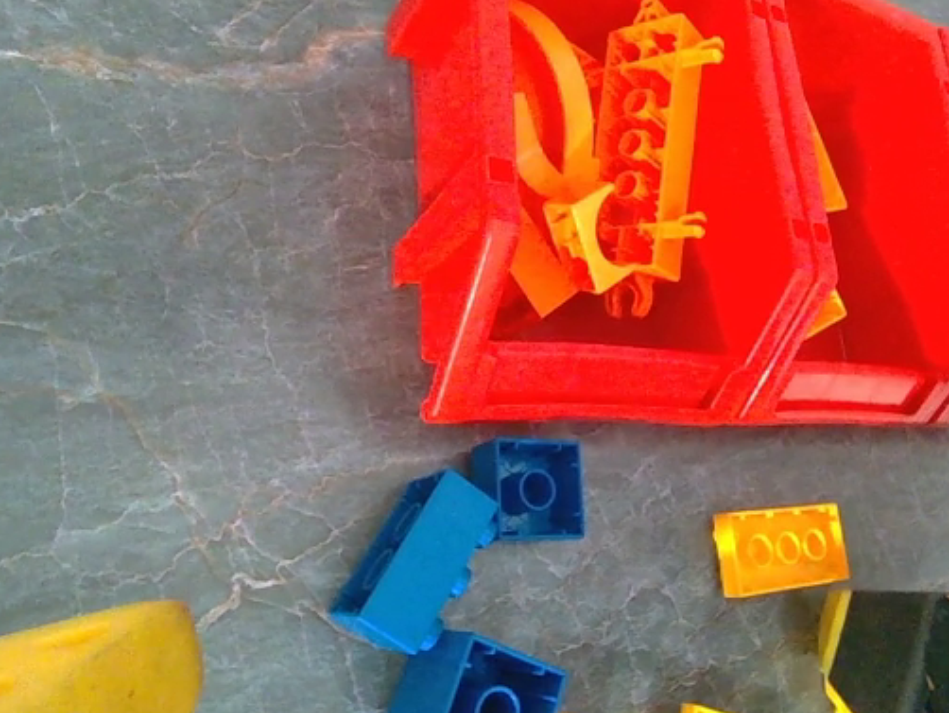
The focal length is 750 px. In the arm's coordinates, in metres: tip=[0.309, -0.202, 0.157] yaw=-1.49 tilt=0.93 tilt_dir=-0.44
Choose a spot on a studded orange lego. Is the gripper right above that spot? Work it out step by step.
Studded orange lego: at (777, 549)
Spot straight below the gripper: (282, 622)
Gap right in the picture: about 0.186 m
Gap up in the picture: about 0.025 m
Picture right, in the arm's axes = (cos(yaw), sin(yaw)) = (cos(-1.49), sin(-1.49)) = (0.081, -0.997)
Picture up, in the arm's axes = (-sin(yaw), cos(yaw)) = (0.997, 0.081)
Move = gap right * picture right + gap up * picture up = 0.186 * (0.081, -0.997) + 0.025 * (0.997, 0.081) = (0.040, -0.183) m
Goal = tip + move = (0.309, -0.202) + (0.040, -0.183) = (0.349, -0.385) m
Length of the move = sqrt(0.040^2 + (-0.183)^2) = 0.187 m
Lined up (within 0.02 m)? 0.187 >= 0.02, so no
